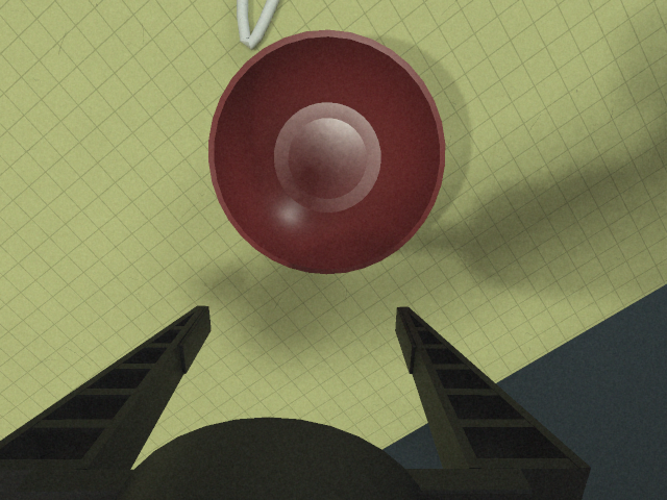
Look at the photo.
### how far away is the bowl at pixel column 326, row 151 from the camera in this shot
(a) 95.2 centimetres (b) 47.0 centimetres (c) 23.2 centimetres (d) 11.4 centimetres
(c) 23.2 centimetres

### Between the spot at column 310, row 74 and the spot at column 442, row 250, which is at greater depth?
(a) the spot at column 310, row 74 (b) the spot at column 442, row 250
(b) the spot at column 442, row 250

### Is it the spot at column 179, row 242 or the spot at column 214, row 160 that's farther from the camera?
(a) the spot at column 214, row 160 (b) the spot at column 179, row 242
(b) the spot at column 179, row 242

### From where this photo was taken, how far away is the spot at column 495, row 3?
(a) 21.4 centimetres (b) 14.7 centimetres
(a) 21.4 centimetres

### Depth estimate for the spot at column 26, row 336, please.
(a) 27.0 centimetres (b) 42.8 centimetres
(a) 27.0 centimetres

